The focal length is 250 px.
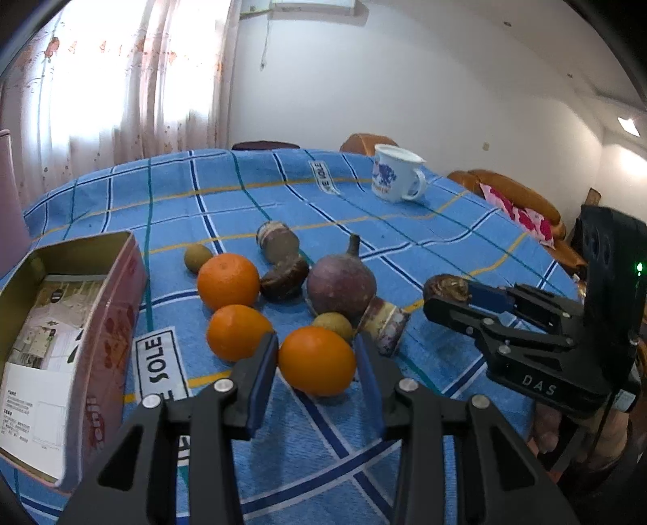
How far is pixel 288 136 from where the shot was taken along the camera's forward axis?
2218 millimetres

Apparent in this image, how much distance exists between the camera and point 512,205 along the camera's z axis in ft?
6.18

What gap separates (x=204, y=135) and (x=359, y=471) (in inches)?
88.62

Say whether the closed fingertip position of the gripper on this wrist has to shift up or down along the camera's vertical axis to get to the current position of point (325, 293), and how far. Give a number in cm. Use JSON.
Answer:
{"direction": "up", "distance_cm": 2.3}

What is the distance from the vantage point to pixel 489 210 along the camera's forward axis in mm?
375

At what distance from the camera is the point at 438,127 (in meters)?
2.06

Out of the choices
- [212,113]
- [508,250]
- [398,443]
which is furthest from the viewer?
[212,113]

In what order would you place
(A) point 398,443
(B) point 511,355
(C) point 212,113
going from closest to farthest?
(B) point 511,355, (A) point 398,443, (C) point 212,113

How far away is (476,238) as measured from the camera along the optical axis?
1.141ft

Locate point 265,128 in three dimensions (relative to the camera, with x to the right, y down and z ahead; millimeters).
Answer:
(-514, -1505, 2162)

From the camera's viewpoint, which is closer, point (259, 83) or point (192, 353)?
point (192, 353)

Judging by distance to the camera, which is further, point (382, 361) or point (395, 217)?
point (395, 217)

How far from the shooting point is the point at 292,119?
2115mm

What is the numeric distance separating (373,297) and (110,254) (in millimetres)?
229

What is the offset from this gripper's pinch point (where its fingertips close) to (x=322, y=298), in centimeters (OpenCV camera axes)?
(0.4, -2.0, 3.7)

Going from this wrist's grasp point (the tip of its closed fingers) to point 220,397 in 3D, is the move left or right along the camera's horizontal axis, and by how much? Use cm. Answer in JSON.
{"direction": "left", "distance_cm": 3.1}

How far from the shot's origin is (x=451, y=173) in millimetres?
2302

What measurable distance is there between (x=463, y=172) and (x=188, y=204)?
2748mm

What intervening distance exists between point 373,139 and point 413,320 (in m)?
1.50

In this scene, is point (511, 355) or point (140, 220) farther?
point (140, 220)

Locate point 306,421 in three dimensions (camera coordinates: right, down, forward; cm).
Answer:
(-0.5, 7.8, 11.6)

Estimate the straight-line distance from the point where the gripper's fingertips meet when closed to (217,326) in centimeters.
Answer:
5.6

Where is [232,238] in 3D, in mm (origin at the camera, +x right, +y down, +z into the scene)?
(-90, -40, 254)

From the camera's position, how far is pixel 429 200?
44.8cm

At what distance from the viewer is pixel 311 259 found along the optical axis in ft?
0.80

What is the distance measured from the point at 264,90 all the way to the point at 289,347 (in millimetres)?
2664

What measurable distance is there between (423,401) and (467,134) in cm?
306.4
